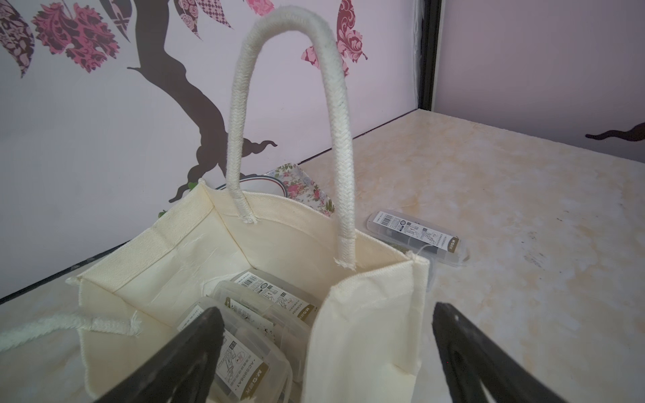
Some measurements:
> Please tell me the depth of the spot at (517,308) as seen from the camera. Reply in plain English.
The spot at (517,308) is at a depth of 237 millimetres.
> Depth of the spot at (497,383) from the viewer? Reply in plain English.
Along the camera's viewing axis, the spot at (497,383) is 62 millimetres out.
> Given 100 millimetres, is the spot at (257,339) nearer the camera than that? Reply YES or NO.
NO
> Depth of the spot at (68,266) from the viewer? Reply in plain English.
The spot at (68,266) is at a depth of 428 millimetres.
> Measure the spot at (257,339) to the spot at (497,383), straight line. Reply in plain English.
The spot at (257,339) and the spot at (497,383) sit about 173 millimetres from each other.
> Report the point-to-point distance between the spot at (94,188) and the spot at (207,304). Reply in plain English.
distance from the spot at (94,188) to the spot at (207,304) is roughly 373 millimetres
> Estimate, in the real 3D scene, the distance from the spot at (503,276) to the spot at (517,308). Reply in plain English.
In the real scene, the spot at (503,276) and the spot at (517,308) are separated by 36 millimetres, point to point.
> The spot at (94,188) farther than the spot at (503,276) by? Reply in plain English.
The depth gap between the spot at (503,276) and the farther spot at (94,188) is 146 millimetres.
